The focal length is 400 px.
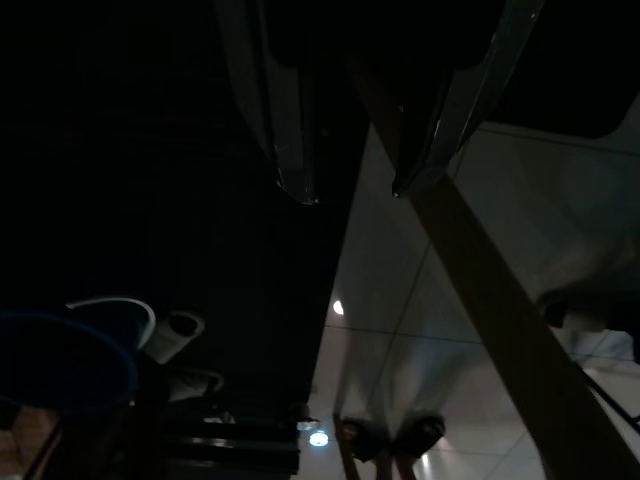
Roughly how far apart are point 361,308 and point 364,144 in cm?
43.0

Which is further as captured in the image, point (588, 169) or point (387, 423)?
point (387, 423)

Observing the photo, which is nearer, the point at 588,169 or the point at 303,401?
the point at 588,169

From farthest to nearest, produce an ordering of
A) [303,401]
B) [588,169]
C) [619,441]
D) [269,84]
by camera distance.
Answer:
[303,401], [588,169], [619,441], [269,84]

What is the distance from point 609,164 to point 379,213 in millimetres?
480

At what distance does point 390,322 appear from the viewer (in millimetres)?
1040

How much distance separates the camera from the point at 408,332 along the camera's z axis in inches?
41.68

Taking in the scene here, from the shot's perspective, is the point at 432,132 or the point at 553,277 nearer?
the point at 432,132

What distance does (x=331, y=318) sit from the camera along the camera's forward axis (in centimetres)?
102.9

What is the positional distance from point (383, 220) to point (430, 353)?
462mm

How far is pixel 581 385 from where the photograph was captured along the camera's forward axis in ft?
0.819

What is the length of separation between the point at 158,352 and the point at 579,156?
42.14 inches

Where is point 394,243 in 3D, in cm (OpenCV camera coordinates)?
(16.8, -0.7, 89.9)

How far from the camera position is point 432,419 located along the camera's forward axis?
1277 mm

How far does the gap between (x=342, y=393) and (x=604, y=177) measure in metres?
0.877

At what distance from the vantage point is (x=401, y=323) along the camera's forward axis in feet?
3.416

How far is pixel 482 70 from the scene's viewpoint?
6.8cm

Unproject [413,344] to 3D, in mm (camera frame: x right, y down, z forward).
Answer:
(255, 267, 1087)

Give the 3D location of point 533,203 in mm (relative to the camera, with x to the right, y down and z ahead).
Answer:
(458, -92, 851)

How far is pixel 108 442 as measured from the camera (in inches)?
32.55

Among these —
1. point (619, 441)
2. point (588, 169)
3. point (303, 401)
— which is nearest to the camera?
point (619, 441)

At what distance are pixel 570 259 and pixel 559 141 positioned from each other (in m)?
0.297

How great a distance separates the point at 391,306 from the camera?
3.304 ft
